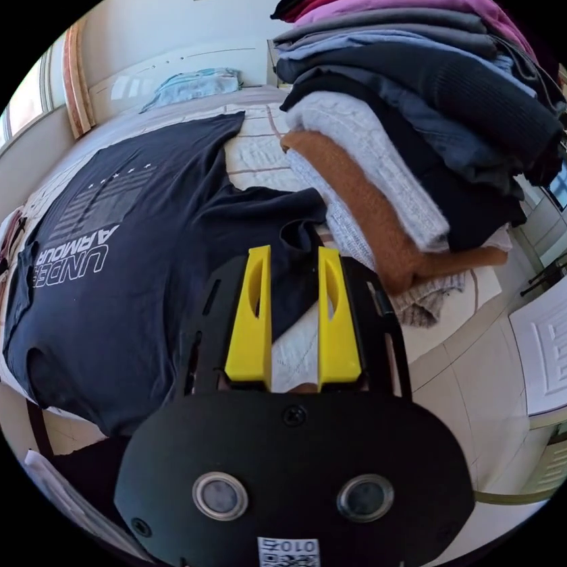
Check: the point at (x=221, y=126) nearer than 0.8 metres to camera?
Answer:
Yes.
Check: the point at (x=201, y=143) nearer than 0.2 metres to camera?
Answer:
No.
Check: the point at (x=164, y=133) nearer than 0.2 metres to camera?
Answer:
No.
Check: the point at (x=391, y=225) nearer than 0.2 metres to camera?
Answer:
Yes.
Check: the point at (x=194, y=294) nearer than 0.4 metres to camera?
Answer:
Yes.
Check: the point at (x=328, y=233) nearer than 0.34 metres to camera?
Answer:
Yes.
